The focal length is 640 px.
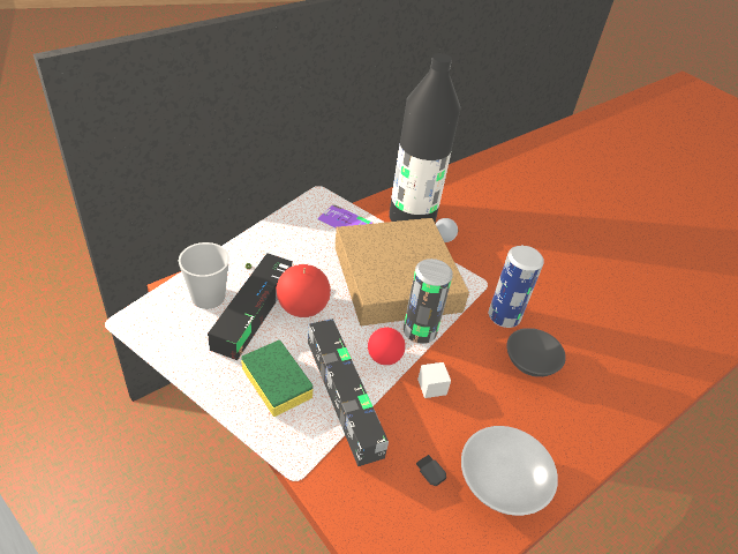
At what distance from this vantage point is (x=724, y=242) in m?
1.228

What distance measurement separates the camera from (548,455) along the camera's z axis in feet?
2.695

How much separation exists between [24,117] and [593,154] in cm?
210.0

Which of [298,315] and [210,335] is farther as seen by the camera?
[298,315]

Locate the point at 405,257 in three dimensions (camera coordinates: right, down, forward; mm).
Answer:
(59, -31, 1035)

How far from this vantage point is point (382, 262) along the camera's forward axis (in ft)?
3.353

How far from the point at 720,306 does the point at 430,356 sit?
1.749ft

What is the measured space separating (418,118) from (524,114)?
3.371 feet

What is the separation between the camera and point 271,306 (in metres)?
0.987

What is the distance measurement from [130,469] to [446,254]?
0.934 m

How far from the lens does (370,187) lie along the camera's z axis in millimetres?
1677

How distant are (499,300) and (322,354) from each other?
292mm

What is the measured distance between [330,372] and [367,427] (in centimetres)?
9.7

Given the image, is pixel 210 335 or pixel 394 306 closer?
pixel 210 335

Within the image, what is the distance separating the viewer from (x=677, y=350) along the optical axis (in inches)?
40.07

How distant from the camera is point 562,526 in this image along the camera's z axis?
1483 mm

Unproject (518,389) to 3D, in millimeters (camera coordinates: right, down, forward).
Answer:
(217, 163, 932)

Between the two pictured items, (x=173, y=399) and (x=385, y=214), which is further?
(x=173, y=399)

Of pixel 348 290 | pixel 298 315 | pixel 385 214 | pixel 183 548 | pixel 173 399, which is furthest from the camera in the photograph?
pixel 173 399

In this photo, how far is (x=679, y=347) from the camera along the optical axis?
1022mm

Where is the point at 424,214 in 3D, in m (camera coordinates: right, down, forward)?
(0.099, -0.111, 1.134)

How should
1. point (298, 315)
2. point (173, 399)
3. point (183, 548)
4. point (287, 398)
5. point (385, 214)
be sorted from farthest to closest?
point (173, 399) → point (183, 548) → point (385, 214) → point (298, 315) → point (287, 398)

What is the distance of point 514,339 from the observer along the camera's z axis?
97.4 cm
